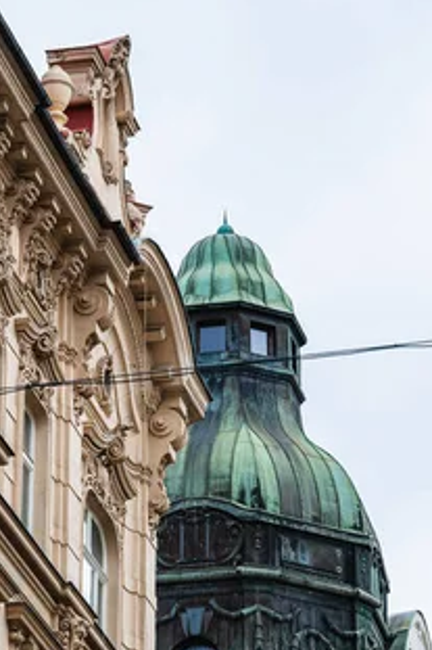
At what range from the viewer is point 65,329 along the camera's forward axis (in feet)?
122

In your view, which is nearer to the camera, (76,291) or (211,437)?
(76,291)

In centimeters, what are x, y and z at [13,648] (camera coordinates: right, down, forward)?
(-215, 343, 3379)

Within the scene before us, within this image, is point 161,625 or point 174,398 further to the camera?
point 161,625

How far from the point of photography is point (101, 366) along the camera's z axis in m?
38.6

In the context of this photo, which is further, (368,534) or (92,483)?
(368,534)

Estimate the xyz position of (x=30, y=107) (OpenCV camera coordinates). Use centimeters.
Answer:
(-203, -237, 3505)

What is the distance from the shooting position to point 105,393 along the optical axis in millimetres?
38846

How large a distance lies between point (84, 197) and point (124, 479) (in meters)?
4.07

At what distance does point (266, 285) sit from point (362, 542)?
17.8 ft

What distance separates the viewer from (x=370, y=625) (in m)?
52.5

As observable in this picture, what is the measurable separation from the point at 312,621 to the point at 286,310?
20.7 ft

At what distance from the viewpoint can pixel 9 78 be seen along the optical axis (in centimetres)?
3444

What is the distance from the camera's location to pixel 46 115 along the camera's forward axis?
116 ft

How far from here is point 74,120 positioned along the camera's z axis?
39811 millimetres

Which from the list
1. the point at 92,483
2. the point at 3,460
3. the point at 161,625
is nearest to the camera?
the point at 3,460

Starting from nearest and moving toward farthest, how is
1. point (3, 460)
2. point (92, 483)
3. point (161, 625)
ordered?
point (3, 460) < point (92, 483) < point (161, 625)

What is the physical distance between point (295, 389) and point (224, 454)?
9.74 ft

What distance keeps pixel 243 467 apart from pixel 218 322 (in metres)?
3.25

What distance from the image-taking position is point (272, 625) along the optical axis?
2011 inches

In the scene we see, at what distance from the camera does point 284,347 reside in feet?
180

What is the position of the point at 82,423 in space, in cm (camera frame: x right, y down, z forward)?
(-158, 116, 3768)

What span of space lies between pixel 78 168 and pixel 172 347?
483 cm
